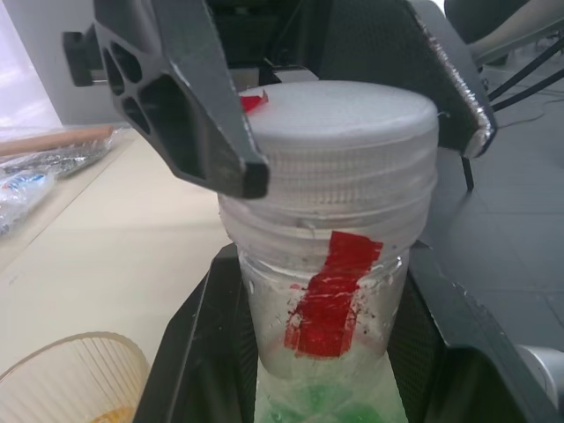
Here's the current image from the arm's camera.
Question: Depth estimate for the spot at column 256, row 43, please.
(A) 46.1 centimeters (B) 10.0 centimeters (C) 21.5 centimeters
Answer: B

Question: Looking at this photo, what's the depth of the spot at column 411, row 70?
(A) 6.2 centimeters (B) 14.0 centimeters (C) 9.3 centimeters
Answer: A

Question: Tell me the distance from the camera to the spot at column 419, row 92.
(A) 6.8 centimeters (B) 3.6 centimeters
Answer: A

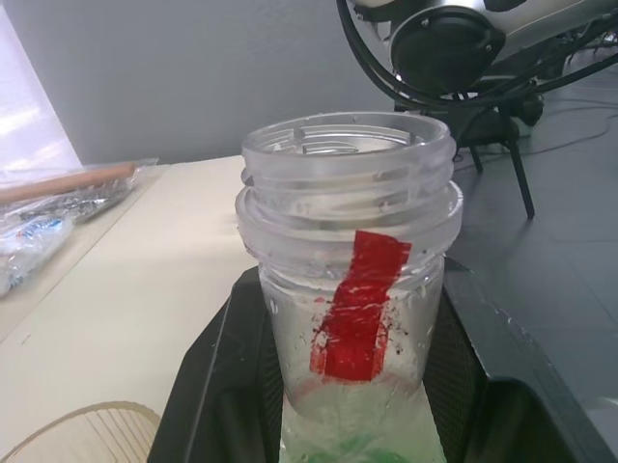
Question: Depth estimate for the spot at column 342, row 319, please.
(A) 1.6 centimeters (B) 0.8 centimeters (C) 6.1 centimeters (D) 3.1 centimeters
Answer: C

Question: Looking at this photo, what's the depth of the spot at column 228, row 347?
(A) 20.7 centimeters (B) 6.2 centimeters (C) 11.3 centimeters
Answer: B

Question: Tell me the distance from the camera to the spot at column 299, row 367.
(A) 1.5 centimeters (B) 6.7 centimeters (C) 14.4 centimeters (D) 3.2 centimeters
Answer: B

